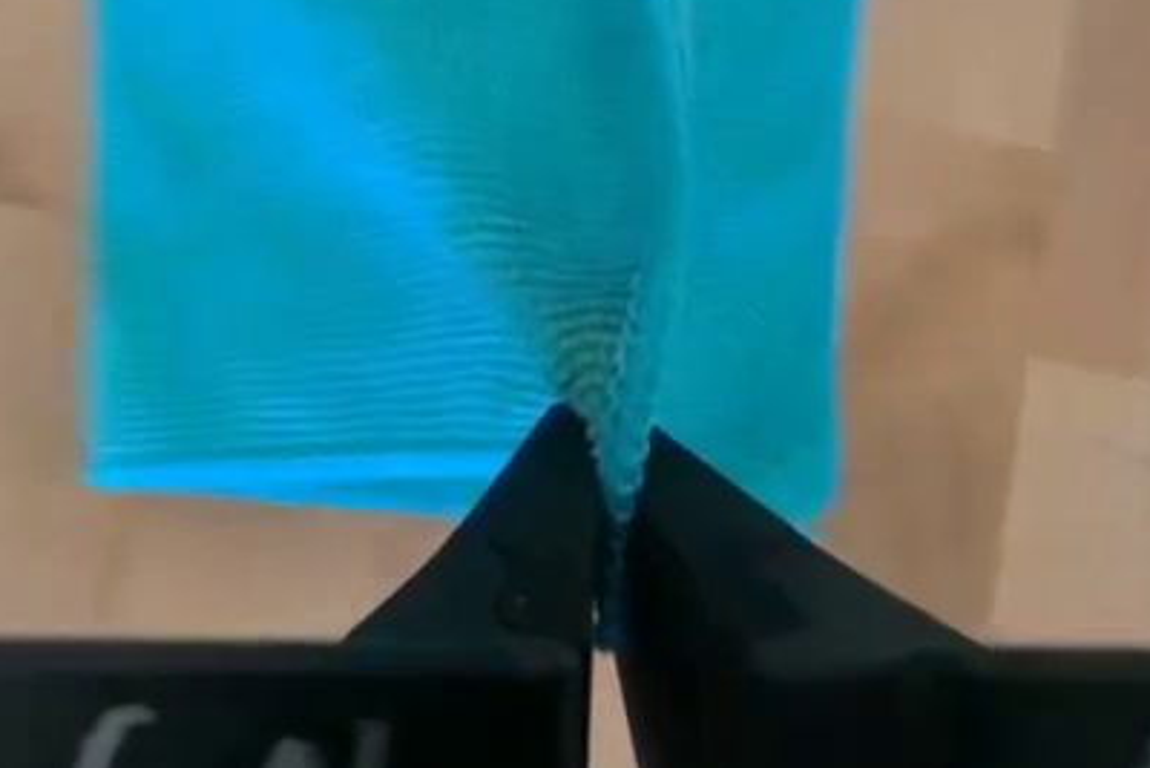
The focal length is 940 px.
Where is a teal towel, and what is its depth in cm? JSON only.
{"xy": [346, 217], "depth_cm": 16.9}
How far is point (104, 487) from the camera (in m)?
0.18
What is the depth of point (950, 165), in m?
0.21
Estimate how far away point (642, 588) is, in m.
0.07
